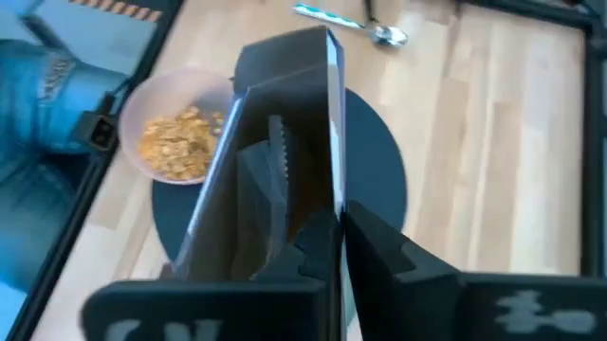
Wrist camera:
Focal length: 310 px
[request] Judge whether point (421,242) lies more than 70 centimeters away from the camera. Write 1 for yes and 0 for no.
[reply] 0
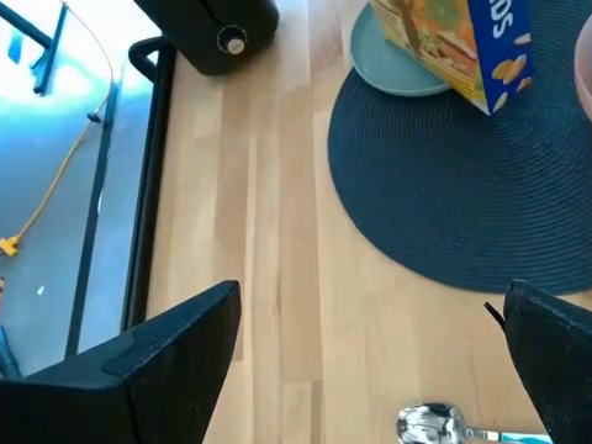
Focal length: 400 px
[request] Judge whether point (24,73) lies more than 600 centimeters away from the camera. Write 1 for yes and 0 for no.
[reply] 0
